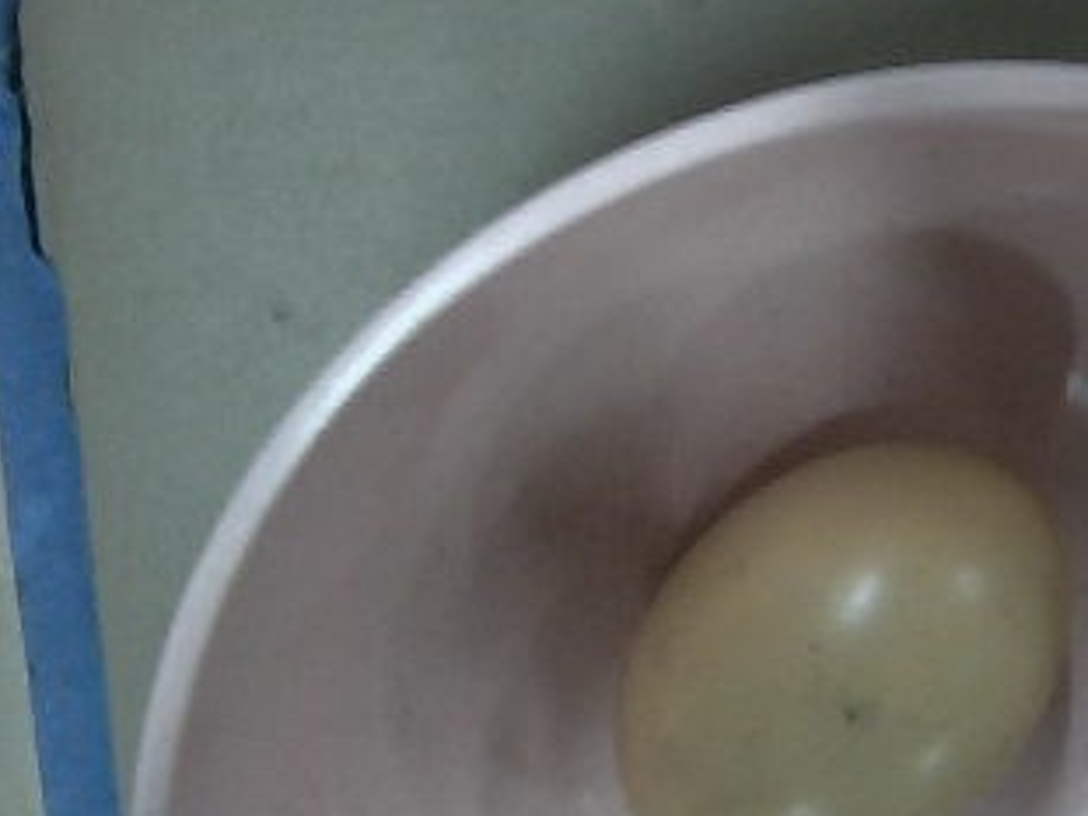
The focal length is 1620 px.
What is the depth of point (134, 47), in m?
0.193
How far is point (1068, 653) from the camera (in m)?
0.205
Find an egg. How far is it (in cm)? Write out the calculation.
Position in the image: (848, 653)
Edge pixels: (707, 531), (972, 796)
Span in pixels = √((972 − 707)² + (796 − 531)²) = 375 px
Physical span ≈ 4.2 cm
Distance from the camera = focal length × physical span / span in pixels = 1620 × 4.2 / 375 = 18.1 cm
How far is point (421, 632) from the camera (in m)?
0.180
